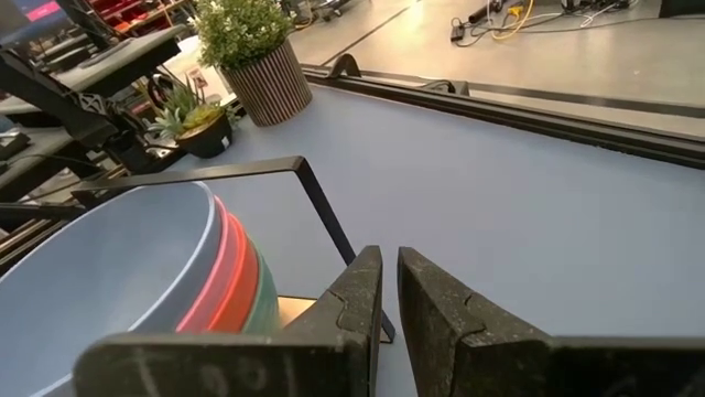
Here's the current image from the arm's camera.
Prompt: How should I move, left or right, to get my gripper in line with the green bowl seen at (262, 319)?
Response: Left.

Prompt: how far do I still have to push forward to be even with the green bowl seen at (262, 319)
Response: Roughly 7.0 cm.

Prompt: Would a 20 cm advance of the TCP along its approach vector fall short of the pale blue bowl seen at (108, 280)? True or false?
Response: False.

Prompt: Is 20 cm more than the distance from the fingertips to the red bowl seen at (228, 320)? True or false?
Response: True.

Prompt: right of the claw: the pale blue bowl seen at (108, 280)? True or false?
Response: False.

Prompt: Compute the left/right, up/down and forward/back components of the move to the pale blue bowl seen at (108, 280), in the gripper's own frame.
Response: Left: 18.7 cm; down: 8.5 cm; forward: 11.8 cm.

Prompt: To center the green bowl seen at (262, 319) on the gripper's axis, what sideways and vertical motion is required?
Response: Left: 6.5 cm; down: 7.9 cm.

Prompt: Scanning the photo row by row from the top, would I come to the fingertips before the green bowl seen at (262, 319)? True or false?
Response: True.

